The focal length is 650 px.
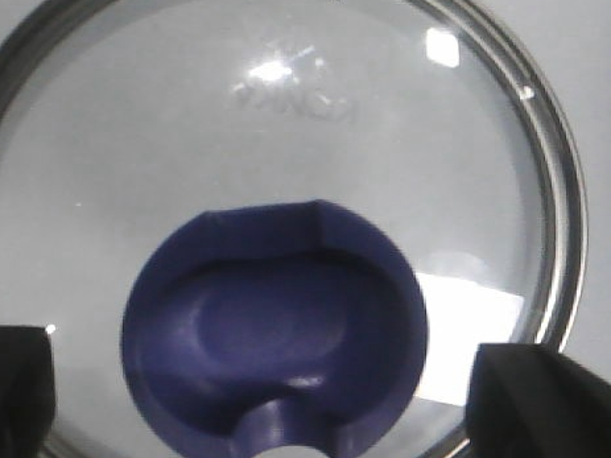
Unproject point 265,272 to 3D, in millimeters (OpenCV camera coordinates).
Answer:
(-8, 9, 134)

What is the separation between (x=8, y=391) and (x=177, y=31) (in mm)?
111

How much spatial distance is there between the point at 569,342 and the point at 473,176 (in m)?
0.059

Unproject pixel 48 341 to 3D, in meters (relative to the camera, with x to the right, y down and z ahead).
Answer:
(-0.040, 0.017, 0.098)

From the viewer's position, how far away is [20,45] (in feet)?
0.540

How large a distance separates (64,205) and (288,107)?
0.222ft

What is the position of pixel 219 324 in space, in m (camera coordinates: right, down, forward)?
(-0.018, 0.020, 0.134)

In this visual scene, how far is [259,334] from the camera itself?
0.136 metres

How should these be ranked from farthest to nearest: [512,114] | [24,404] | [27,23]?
[512,114]
[27,23]
[24,404]

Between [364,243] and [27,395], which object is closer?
[27,395]

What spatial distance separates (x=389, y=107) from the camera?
0.587 ft

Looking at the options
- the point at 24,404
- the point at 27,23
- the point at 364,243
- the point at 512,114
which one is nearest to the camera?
the point at 24,404

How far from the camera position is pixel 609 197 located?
19.1 centimetres

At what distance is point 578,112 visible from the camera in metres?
0.186

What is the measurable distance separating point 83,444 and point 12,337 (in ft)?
0.353

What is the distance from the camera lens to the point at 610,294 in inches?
7.74

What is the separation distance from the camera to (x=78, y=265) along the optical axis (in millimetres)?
180

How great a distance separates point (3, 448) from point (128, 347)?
4.8 centimetres

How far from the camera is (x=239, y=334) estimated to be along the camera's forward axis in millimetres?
135

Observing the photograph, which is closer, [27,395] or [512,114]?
[27,395]

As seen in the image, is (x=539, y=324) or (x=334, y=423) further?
(x=539, y=324)

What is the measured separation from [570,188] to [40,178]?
0.147 metres

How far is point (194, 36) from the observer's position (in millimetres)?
169
